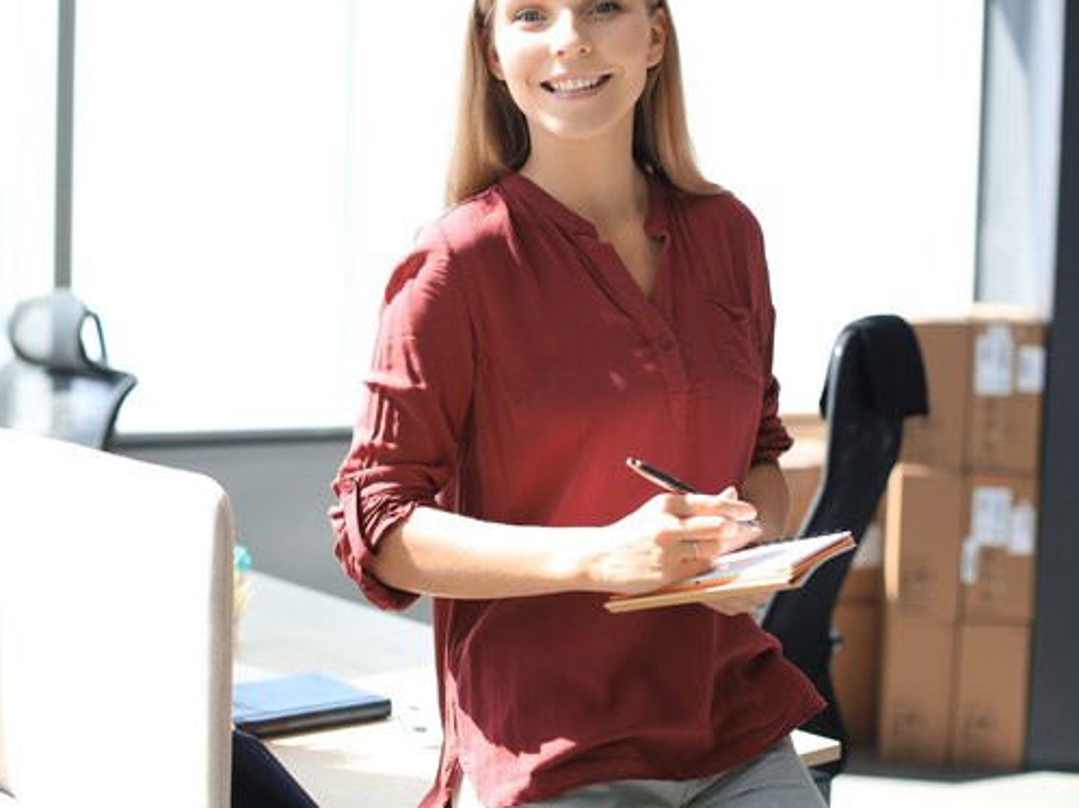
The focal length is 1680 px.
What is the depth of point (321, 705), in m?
2.102
